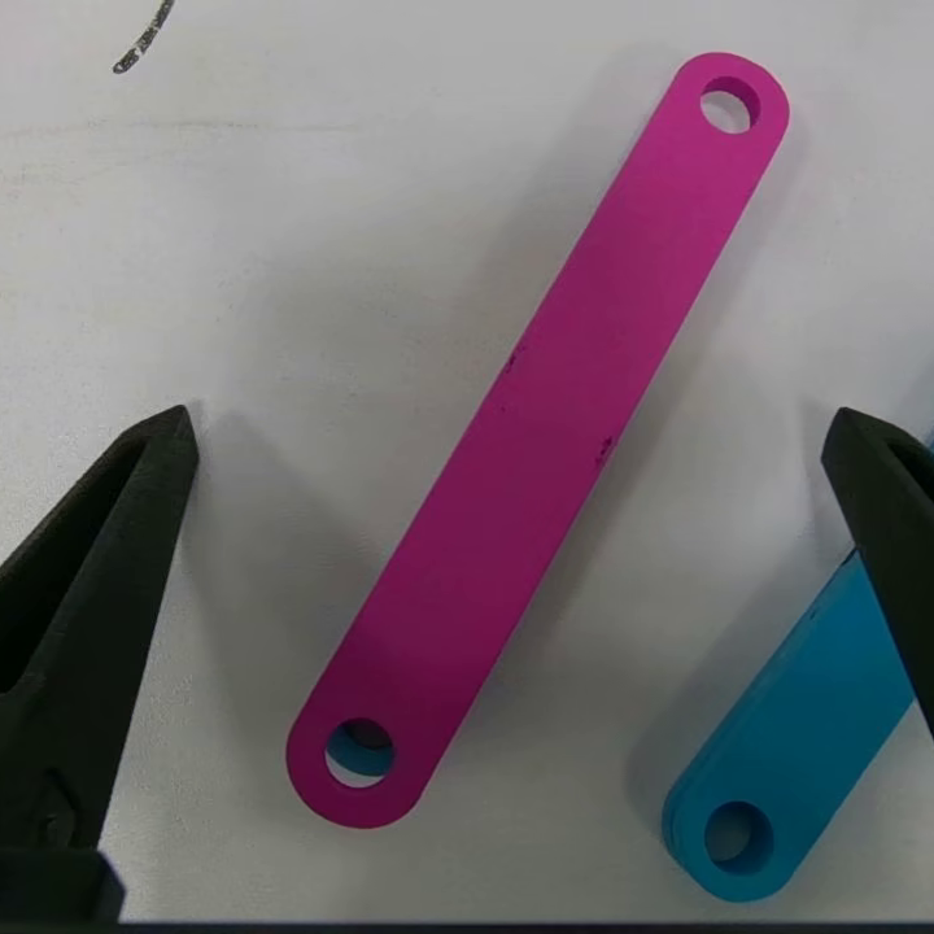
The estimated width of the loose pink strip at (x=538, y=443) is 2.0 centimeters.
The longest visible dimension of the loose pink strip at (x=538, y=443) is 13.1 centimeters.
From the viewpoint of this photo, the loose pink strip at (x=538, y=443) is 12.1 centimeters away.
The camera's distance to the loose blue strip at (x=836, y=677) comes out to 12.2 centimeters.
